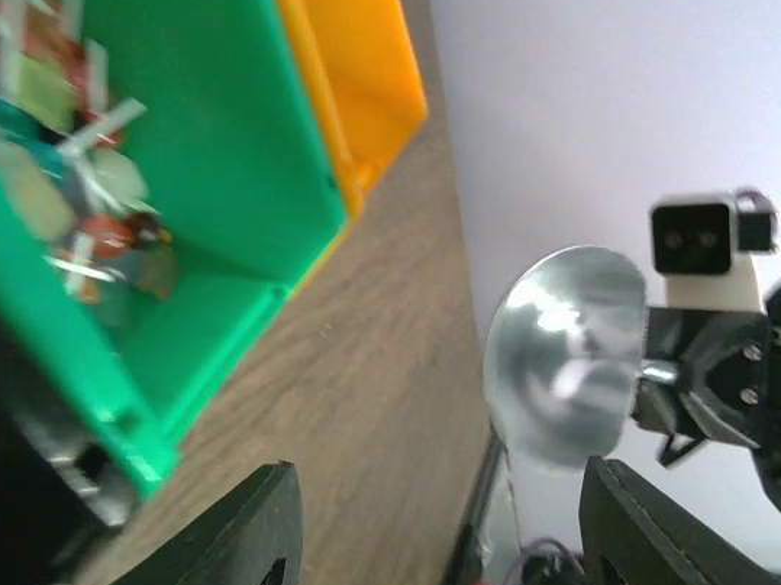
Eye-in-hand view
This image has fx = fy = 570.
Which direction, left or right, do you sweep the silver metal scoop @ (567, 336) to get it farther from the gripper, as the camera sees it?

right

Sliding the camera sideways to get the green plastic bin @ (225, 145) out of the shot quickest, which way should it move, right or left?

right

